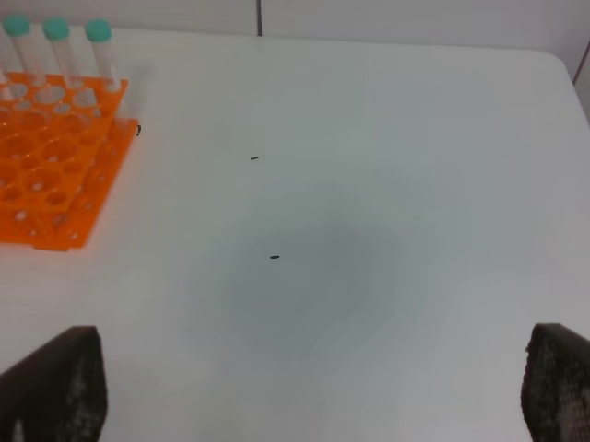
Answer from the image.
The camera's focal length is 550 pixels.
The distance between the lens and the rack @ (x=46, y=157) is 47.0 centimeters.
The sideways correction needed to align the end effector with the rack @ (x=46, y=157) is 21.0 centimeters to the left.
